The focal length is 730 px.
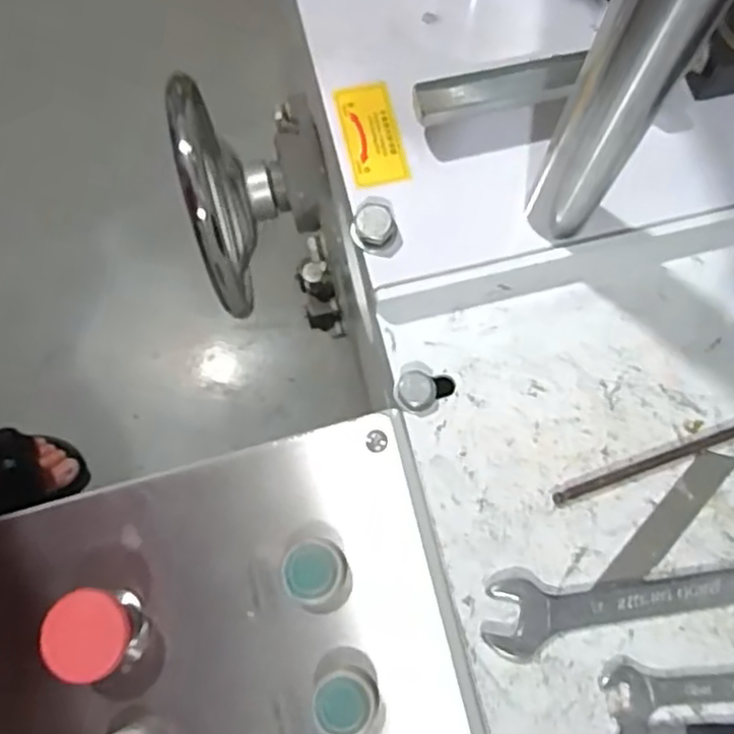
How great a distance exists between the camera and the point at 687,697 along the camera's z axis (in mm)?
333

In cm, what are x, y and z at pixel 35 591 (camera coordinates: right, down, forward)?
(-15.8, 10.7, 37.3)

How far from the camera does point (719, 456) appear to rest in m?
0.361

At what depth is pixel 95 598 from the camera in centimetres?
34.4

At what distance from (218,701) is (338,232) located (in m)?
0.318

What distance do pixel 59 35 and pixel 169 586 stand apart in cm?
123.6

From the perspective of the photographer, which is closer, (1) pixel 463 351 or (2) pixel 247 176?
(1) pixel 463 351

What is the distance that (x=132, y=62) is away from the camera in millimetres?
1310

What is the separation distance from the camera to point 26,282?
1.121 m

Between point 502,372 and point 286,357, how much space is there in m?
0.755

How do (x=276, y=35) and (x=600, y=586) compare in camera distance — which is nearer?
(x=600, y=586)

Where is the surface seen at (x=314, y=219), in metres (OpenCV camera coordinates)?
(-0.038, -0.113, 0.561)

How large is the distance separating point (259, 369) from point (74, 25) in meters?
0.721

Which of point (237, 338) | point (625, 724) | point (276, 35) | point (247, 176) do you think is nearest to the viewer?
point (625, 724)

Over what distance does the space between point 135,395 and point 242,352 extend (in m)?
0.158

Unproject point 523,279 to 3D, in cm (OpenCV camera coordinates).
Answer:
(8.4, -4.7, 38.3)

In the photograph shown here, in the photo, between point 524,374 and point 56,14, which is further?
point 56,14

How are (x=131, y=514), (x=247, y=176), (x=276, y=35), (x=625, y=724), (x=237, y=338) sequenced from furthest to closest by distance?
(x=276, y=35)
(x=237, y=338)
(x=247, y=176)
(x=131, y=514)
(x=625, y=724)

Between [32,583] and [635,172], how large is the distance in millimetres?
368

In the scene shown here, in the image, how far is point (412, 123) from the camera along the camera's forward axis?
39.2cm

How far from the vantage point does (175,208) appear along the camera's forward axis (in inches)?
47.83

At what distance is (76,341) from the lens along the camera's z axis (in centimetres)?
109.3

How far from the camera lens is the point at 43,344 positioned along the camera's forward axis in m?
1.083
